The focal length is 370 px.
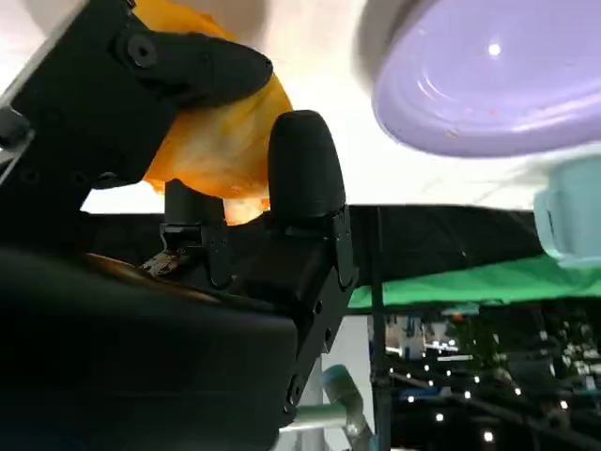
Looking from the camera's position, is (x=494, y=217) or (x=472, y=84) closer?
(x=472, y=84)

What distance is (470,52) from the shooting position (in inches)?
7.16

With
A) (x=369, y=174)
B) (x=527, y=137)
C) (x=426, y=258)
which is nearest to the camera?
(x=527, y=137)

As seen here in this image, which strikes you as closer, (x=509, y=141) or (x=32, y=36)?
(x=32, y=36)

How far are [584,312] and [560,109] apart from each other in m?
3.505

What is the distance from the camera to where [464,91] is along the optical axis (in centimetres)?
21.2

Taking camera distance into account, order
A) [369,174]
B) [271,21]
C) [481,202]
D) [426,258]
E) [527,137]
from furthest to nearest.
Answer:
[426,258], [481,202], [369,174], [527,137], [271,21]

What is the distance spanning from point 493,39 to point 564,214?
233mm

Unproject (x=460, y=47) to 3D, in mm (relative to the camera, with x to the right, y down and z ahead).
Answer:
(77, -88, 177)

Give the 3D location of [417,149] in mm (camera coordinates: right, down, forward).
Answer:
(74, -50, 234)

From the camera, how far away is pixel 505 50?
18.3 cm

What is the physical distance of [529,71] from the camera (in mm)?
201

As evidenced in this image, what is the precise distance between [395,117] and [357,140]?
0.075 meters

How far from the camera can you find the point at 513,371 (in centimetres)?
188.4

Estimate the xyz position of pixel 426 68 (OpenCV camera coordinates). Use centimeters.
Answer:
(6.4, -8.2, 18.7)

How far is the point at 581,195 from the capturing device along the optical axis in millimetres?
329

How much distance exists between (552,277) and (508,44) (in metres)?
0.867

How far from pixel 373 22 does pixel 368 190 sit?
0.248 metres

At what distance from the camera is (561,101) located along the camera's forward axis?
0.739 ft

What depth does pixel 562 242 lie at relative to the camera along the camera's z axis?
0.331 meters

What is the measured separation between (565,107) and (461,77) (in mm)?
85

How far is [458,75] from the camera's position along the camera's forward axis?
0.651ft

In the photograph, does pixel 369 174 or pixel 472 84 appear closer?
pixel 472 84
